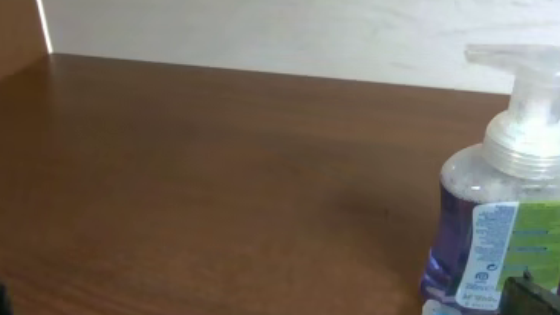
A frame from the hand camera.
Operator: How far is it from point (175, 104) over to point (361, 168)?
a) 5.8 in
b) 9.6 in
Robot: b
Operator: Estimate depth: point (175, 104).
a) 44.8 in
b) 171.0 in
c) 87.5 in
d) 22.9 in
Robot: d
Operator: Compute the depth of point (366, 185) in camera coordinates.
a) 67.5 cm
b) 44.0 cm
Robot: b
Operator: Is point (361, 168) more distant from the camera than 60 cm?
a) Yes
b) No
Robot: b
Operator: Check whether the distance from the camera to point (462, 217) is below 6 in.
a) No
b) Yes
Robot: a
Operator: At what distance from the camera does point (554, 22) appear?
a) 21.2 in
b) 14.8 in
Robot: a
